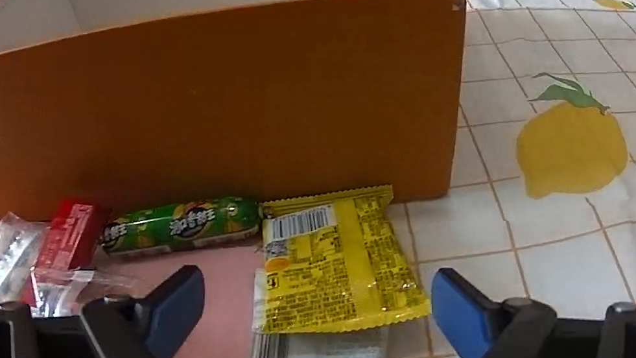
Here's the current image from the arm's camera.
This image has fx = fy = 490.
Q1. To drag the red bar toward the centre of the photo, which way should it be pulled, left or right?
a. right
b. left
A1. a

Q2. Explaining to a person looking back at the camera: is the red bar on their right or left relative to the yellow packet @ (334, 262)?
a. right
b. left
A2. a

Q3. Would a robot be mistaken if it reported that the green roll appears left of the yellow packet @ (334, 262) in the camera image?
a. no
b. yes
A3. a

